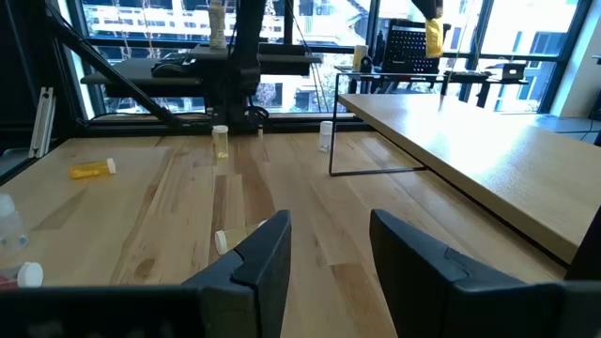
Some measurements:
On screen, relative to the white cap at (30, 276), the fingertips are higher.
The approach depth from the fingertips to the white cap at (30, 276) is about 13.2 cm.
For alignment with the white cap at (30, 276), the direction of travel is left.
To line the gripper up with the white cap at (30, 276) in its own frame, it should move 27.0 cm to the left and 13.7 cm down.
